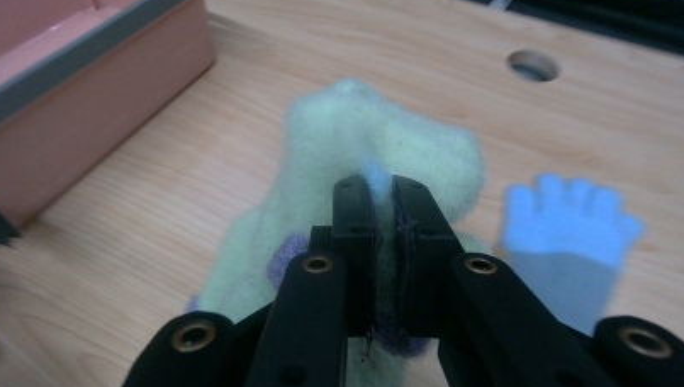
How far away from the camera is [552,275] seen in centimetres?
22.5

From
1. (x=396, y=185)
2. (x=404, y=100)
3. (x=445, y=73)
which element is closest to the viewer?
(x=396, y=185)

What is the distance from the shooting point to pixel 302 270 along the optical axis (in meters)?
0.069

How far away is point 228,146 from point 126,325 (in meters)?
0.143

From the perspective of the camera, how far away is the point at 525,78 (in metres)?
0.350

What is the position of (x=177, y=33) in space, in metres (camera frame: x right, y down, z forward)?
(-0.129, -0.125, 0.285)

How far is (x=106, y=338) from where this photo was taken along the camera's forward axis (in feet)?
0.690

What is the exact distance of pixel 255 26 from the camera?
384 mm

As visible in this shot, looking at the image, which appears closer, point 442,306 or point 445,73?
point 442,306

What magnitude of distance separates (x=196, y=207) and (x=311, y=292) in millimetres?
221

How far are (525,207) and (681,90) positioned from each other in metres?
0.233

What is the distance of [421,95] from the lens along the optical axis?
332 millimetres

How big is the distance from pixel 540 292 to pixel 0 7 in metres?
0.488

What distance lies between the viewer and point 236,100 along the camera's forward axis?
321mm

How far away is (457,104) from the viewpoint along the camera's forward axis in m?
0.328

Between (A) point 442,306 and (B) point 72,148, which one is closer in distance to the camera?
(A) point 442,306

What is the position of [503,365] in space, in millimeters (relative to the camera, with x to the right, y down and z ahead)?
(22, 24, 50)

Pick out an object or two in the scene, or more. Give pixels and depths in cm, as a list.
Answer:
- pink tub [84, 82]: 23.4 cm
- pale green mitten [381, 141]: 13.2 cm
